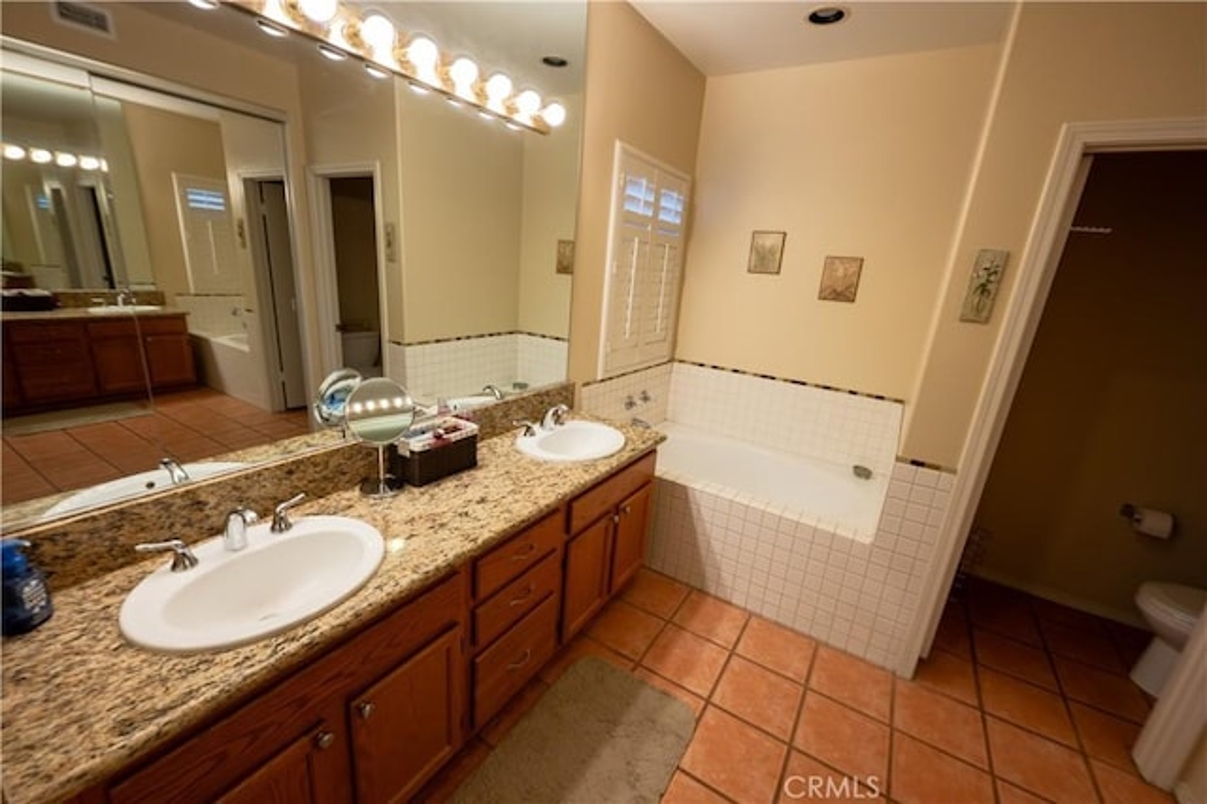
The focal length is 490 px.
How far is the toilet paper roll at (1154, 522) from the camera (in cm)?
218.4
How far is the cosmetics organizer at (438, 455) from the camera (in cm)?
153.0
